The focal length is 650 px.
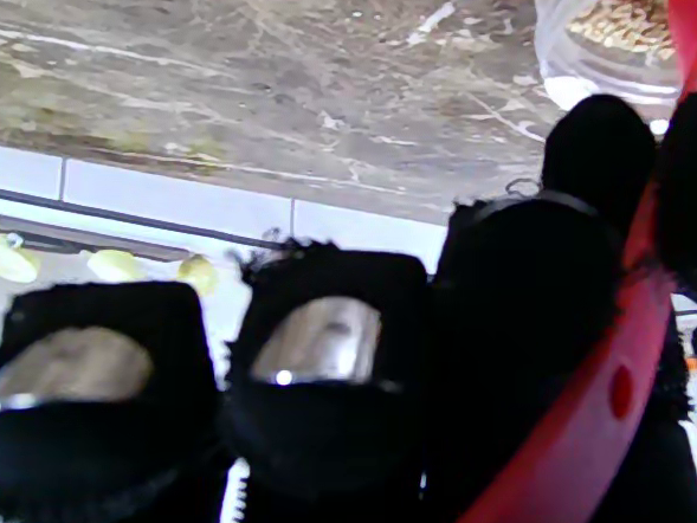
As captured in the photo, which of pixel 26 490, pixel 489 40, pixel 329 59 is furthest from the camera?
pixel 329 59

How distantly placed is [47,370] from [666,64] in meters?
0.134

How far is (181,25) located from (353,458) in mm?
281

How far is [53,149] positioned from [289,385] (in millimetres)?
500

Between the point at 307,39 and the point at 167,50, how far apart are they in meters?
0.070

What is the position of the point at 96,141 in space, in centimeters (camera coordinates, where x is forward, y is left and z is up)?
(48.8, 16.9, 8.3)

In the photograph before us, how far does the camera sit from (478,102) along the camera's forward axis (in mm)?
359

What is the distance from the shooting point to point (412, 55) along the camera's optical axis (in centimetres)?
30.9

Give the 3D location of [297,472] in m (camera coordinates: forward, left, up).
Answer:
(0.065, 0.005, -0.021)

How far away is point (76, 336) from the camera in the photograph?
0.070 meters

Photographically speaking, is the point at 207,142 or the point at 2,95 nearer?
the point at 2,95

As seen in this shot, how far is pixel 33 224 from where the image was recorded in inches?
24.13

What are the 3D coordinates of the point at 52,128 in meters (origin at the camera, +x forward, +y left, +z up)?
(0.465, 0.187, 0.087)

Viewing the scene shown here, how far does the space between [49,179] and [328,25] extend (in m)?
0.417

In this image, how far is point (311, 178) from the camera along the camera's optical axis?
537 mm

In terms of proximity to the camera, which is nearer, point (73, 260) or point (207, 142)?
point (207, 142)

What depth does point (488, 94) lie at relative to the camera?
346mm

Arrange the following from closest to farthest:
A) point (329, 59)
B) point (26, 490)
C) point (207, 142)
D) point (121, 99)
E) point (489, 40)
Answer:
point (26, 490)
point (489, 40)
point (329, 59)
point (121, 99)
point (207, 142)

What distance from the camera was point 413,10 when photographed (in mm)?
270

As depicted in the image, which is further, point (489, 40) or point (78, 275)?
point (78, 275)

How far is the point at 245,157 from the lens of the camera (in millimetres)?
501

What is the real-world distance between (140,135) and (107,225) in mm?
208

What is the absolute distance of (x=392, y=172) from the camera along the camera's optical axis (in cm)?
50.4
